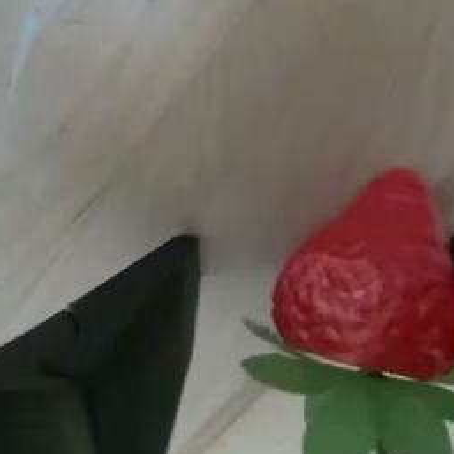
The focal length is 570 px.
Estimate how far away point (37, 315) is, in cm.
11.3
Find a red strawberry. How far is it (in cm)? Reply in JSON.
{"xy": [368, 295], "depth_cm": 8.8}
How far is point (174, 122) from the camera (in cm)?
10.0
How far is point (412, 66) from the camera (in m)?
0.10
